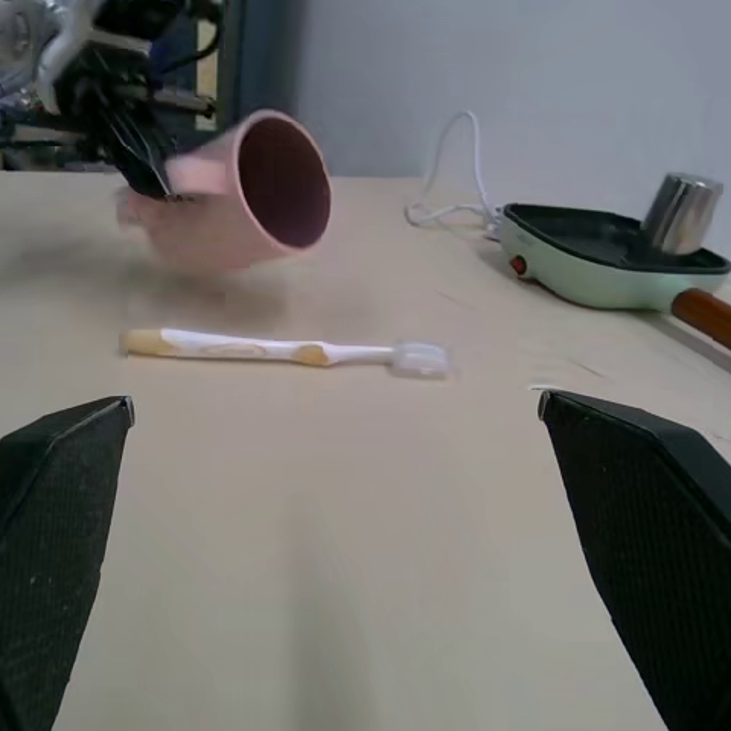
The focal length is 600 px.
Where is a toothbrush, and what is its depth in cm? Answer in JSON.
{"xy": [285, 351], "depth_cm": 34.1}
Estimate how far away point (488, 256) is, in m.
0.608
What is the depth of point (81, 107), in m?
0.319
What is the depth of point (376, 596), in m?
0.201
